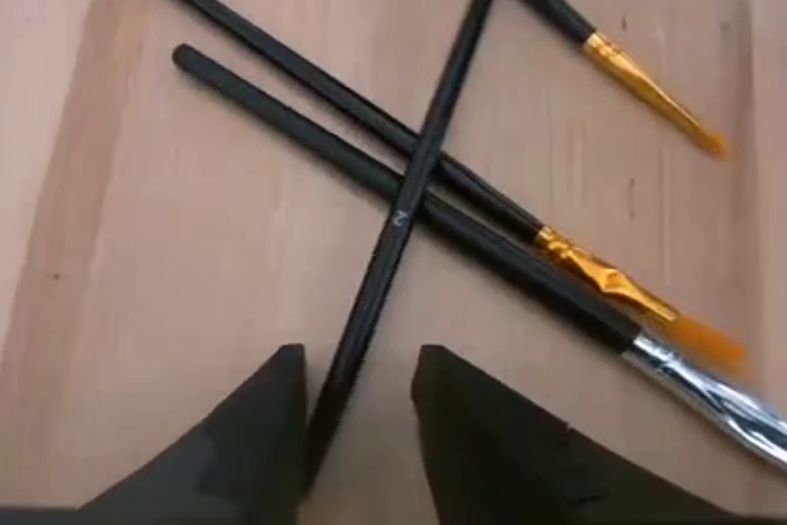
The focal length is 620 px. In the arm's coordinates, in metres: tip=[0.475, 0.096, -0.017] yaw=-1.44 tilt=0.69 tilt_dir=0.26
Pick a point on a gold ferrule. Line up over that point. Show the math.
Gold ferrule: at (569, 256)
Spot straight below the gripper: (373, 414)
Gap right in the picture: about 0.037 m
Gap up in the picture: about 0.028 m
Picture right, in the arm's axes = (cos(yaw), sin(yaw)) = (cos(-1.44), sin(-1.44)) = (0.130, -0.991)
Picture up, in the arm's axes = (-sin(yaw), cos(yaw)) = (0.991, 0.130)
Move = gap right * picture right + gap up * picture up = 0.037 * (0.130, -0.991) + 0.028 * (0.991, 0.130) = (0.033, -0.033) m
Target = tip + move = (0.475, 0.096) + (0.033, -0.033) = (0.508, 0.063) m
Length of the move = sqrt(0.033^2 + (-0.033)^2) = 0.047 m
Lined up already (within 0.02 m)? 0.047 >= 0.02, so no
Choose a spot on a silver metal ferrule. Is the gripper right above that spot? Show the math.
Silver metal ferrule: at (738, 412)
Spot straight below the gripper: (373, 414)
Gap right in the picture: about 0.064 m
Gap up in the picture: about 0.000 m
Picture right, in the arm's axes = (cos(yaw), sin(yaw)) = (cos(-1.44), sin(-1.44)) = (0.130, -0.991)
Picture up, in the arm's axes = (-sin(yaw), cos(yaw)) = (0.991, 0.130)
Move = gap right * picture right + gap up * picture up = 0.064 * (0.130, -0.991) + 0.000 * (0.991, 0.130) = (0.008, -0.063) m
Target = tip + move = (0.475, 0.096) + (0.008, -0.063) = (0.483, 0.033) m
Length of the move = sqrt(0.008^2 + (-0.063)^2) = 0.064 m
Lined up (within 0.02 m)? 0.064 >= 0.02, so no
